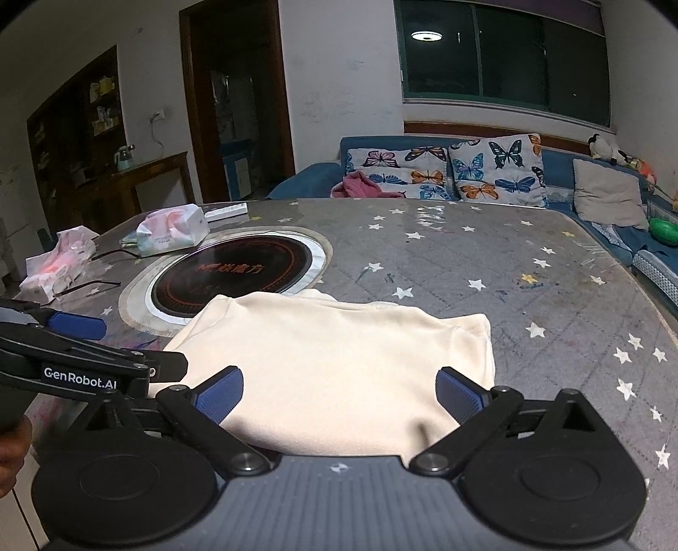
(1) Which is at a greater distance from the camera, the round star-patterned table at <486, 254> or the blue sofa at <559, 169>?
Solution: the blue sofa
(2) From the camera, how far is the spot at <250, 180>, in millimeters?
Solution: roughly 3454 mm
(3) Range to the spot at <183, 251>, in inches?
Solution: roughly 20.0 in
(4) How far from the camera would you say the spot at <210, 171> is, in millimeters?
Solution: roughly 2331 mm
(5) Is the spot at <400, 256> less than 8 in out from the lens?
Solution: no
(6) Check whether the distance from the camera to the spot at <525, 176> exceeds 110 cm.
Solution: yes
